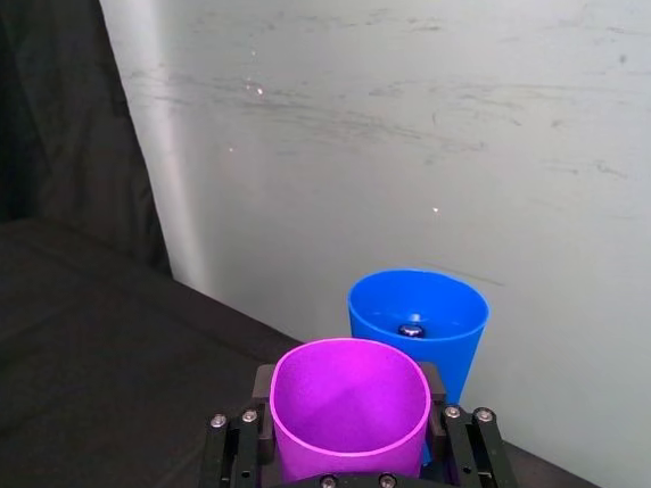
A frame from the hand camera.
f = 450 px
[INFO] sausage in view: Nope.
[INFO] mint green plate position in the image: Not visible.
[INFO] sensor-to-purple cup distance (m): 0.170
